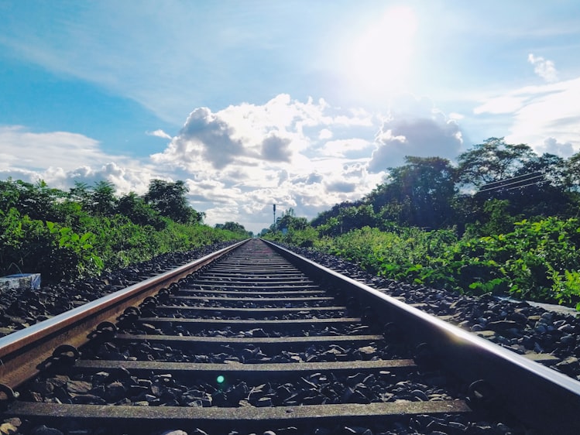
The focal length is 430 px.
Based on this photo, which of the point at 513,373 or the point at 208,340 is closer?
the point at 513,373

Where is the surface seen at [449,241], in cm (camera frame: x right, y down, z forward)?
(351, 52, 932)

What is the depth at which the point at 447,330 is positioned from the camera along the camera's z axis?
89.3 inches

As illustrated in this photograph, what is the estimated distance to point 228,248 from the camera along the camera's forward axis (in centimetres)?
1478

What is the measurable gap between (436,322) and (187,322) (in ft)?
5.94

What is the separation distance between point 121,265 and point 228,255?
16.1ft

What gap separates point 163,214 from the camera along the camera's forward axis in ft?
111

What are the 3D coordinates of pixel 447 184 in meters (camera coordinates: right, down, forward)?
(16.55, -3.45, 44.63)

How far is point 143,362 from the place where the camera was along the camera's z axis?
7.39 feet

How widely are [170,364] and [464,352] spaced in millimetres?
1478

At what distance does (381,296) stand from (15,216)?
5.48 m

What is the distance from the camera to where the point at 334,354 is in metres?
2.51

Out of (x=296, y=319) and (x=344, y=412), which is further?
(x=296, y=319)

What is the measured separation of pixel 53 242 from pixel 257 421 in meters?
5.20

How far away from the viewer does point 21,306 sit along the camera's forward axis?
10.9ft

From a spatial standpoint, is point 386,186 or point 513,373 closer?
point 513,373

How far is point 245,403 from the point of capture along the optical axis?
1865 millimetres

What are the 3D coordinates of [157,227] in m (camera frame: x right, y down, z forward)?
(-5.69, 0.42, 18.57)

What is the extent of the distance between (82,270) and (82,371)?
4.27m

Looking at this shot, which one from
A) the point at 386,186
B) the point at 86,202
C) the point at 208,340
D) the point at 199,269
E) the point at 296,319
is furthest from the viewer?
the point at 386,186

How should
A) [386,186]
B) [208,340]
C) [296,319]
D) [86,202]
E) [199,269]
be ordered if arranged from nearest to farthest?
[208,340] → [296,319] → [199,269] → [86,202] → [386,186]

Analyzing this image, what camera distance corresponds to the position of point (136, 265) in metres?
7.72

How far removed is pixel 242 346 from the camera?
2.68m
